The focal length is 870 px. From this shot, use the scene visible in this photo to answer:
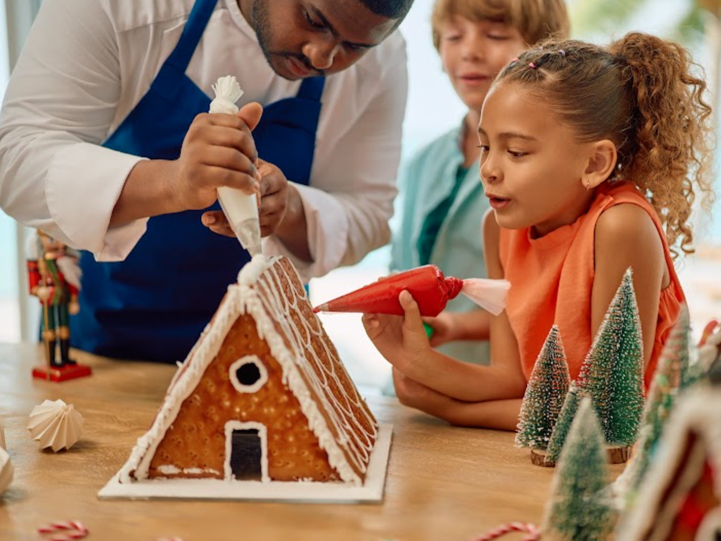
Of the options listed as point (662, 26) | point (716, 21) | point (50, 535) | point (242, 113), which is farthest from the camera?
point (716, 21)

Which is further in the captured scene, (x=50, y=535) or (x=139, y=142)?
(x=139, y=142)

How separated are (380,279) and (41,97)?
0.66 metres

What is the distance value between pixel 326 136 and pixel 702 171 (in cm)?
71

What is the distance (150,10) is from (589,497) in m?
1.08

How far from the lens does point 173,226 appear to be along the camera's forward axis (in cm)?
169

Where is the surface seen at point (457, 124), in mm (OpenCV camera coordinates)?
(234, -352, 2101)

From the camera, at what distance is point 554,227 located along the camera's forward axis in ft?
4.57

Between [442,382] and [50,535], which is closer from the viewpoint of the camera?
[50,535]

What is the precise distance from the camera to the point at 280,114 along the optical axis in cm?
164

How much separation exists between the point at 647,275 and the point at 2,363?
1.21m

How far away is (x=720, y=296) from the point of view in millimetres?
5230

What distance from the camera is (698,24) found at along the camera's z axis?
22.4ft

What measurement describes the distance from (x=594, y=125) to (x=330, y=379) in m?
0.55

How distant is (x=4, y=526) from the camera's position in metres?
1.00

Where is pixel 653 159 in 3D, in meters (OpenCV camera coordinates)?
(0.45, -0.17, 1.34)

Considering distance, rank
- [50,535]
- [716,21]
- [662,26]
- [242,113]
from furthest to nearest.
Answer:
[716,21] > [662,26] > [242,113] > [50,535]

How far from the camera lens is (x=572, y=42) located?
54.2 inches

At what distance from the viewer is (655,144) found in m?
1.33

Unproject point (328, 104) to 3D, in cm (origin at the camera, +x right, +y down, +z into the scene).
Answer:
(-6, -32, 170)

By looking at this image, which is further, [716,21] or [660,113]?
[716,21]

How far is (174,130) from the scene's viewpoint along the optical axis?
160cm

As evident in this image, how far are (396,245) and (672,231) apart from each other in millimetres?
873
